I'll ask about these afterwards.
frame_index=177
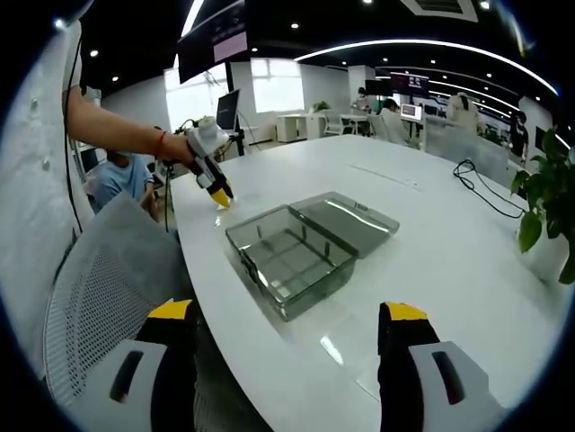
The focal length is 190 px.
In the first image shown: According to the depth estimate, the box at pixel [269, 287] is 18.7 cm from the camera.
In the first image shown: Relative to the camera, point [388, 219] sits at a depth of 29.0 cm.
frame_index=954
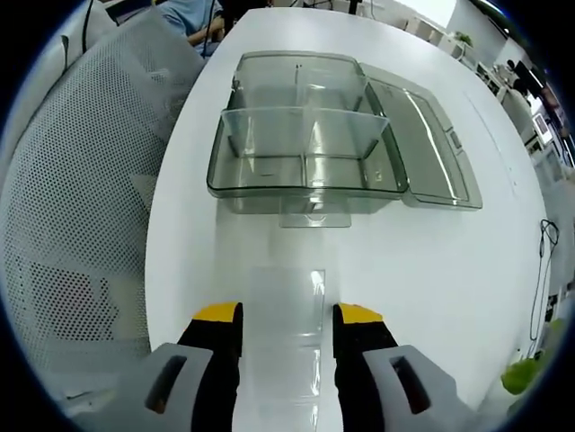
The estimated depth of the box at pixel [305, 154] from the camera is 15.0 cm.
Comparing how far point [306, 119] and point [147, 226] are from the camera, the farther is point [147, 226].
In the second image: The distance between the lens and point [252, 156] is 14.8 cm.
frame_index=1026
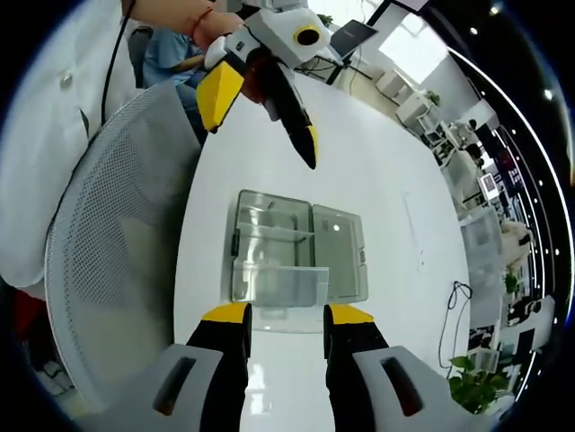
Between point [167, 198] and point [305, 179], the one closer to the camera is point [167, 198].
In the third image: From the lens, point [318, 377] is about 23.9 cm away.
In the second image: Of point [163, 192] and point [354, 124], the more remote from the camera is point [163, 192].
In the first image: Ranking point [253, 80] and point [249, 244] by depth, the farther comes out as point [253, 80].
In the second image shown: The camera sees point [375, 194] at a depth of 9.4 cm.
